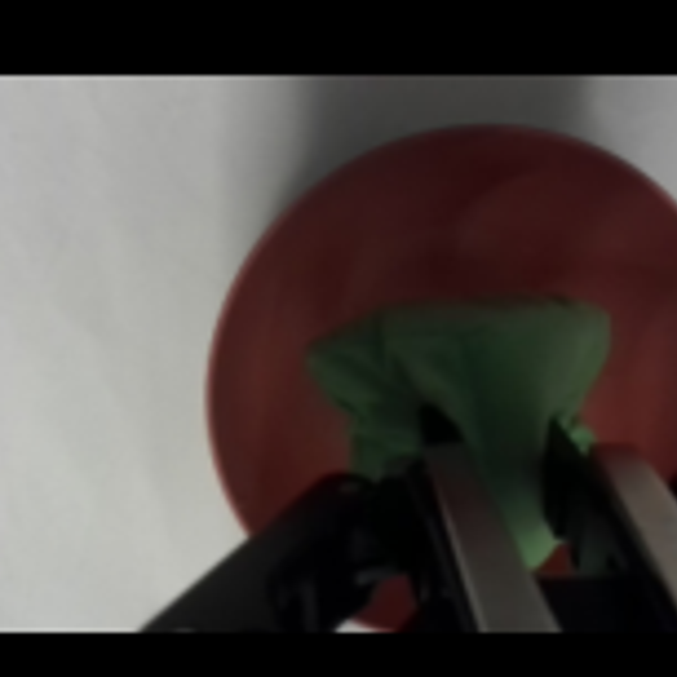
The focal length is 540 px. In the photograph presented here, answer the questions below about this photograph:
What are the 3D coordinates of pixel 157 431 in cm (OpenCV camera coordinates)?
(-7.8, 4.0, 23.6)

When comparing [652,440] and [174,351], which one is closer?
[652,440]

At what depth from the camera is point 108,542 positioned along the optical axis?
24.7cm

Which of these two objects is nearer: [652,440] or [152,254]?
[652,440]

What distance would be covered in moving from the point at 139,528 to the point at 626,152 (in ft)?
0.86

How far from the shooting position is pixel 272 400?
19.3 cm

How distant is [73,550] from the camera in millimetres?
248

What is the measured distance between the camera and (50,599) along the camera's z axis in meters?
0.25

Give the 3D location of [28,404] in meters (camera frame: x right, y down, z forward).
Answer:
(-0.129, 0.028, 0.235)

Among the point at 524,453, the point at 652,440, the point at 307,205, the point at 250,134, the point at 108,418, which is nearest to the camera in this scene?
the point at 524,453

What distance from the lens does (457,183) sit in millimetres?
180

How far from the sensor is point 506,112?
8.20 inches

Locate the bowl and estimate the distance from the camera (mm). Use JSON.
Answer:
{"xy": [639, 280], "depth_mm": 180}

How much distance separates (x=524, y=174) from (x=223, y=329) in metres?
0.11

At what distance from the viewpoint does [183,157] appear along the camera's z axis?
21.5 cm

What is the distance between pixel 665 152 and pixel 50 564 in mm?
319

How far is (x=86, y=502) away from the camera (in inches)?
9.58

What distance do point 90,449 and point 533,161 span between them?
21.0 centimetres

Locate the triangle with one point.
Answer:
(471, 391)
